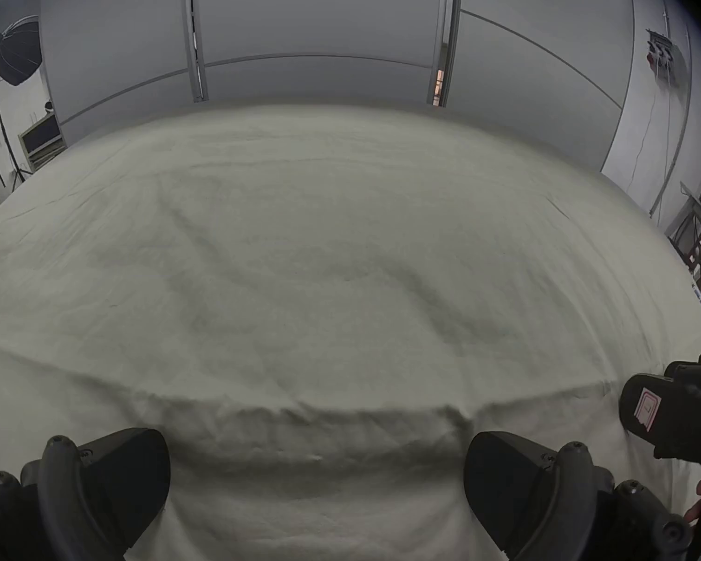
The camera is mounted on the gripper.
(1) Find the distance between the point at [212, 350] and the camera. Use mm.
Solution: 88
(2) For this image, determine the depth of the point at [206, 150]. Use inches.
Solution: 8.9
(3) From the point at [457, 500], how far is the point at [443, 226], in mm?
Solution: 143
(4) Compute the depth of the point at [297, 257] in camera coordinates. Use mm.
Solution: 125
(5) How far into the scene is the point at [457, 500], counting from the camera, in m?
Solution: 0.061
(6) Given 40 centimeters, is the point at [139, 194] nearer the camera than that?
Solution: yes
